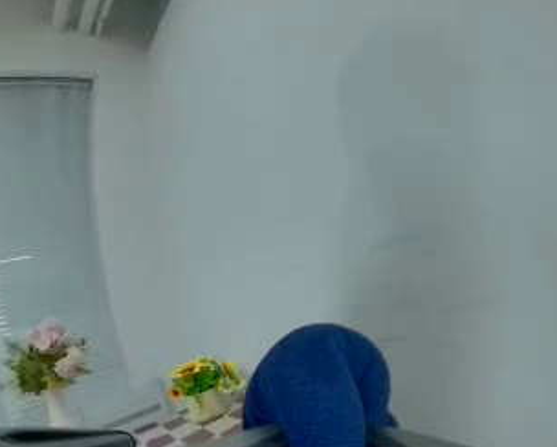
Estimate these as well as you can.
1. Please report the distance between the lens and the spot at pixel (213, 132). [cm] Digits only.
79.8
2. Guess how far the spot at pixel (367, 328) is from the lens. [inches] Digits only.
15.9
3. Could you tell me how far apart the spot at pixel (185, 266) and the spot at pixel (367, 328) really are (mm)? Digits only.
703
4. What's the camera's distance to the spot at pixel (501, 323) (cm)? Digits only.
24.6
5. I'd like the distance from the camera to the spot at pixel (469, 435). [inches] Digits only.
9.9
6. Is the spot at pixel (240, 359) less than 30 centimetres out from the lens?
No
